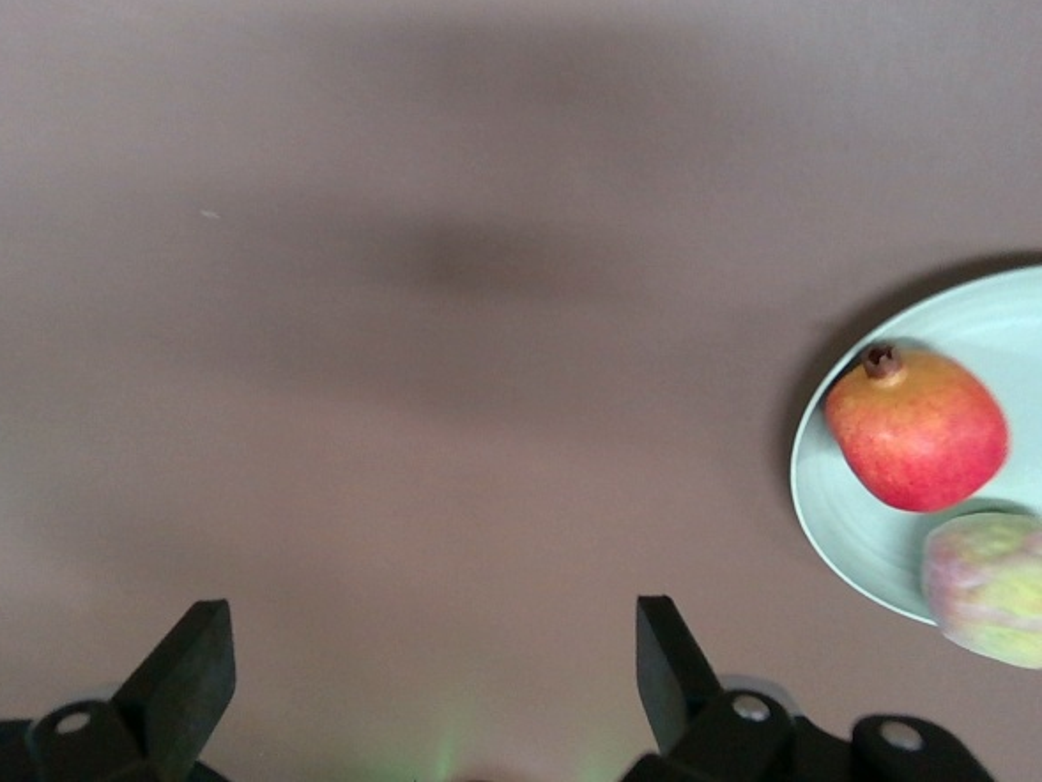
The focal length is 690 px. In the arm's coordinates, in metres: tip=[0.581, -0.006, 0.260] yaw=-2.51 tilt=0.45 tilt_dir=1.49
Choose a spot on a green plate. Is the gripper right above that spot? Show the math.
Green plate: pixel (989, 329)
Where the gripper would land: (594, 270)
Error right in the image ≈ 0.202 m
Error up in the image ≈ -0.015 m
Image right, in the arm's axes = (cos(yaw), sin(yaw)) = (cos(-2.51), sin(-2.51)) = (-0.807, -0.590)
Image up, in the arm's axes = (-sin(yaw), cos(yaw)) = (0.590, -0.807)
Move = error right × image right + error up × image up = 0.202 × (-0.807, -0.590) + (-0.015) × (0.590, -0.807) = (-0.172, -0.107) m
Target = tip + move = (0.581, -0.006) + (-0.172, -0.107) = (0.409, -0.113) m
Distance to move = √((-0.172)² + (-0.107)²) = 0.203 m
Lined up (within 0.02 m)? 0.203 ≥ 0.02, so no
